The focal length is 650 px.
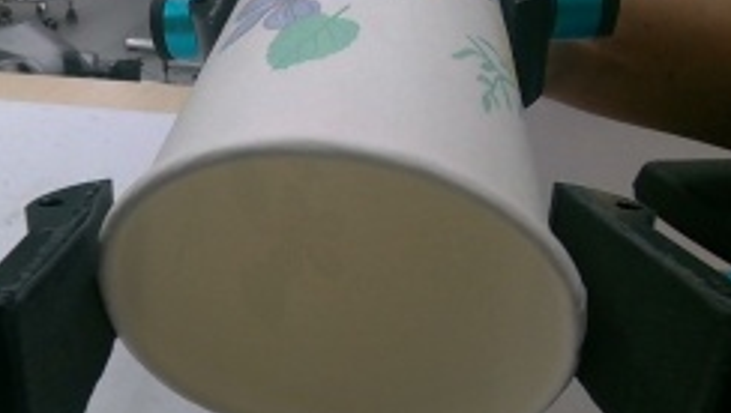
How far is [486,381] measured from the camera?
0.102m

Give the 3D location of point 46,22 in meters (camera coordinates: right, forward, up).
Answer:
(-1.439, 2.779, 0.836)

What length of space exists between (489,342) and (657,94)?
248 millimetres

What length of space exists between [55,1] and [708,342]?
3433 mm

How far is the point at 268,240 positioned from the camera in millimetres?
76

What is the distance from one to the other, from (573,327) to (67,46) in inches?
84.01

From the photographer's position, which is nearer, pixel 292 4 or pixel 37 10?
pixel 292 4

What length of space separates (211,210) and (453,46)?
0.051m

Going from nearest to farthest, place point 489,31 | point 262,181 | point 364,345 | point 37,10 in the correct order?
point 262,181, point 364,345, point 489,31, point 37,10

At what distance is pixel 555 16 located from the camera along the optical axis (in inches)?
5.38

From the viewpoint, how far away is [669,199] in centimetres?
33.9

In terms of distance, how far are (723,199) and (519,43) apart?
23.9cm

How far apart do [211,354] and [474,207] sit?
0.041 m

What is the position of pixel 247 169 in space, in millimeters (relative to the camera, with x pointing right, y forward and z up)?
(-13, 71, 4)

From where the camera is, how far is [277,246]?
0.077 metres

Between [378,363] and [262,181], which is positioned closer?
[262,181]

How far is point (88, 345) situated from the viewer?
83 mm

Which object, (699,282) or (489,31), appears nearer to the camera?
(699,282)

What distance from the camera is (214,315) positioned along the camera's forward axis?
0.276 feet

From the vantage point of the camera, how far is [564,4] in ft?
0.448

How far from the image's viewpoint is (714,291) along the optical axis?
0.251 feet

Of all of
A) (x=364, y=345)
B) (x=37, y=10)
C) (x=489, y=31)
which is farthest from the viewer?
(x=37, y=10)

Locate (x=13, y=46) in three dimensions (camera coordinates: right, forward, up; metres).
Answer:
(-1.020, 1.771, 0.468)
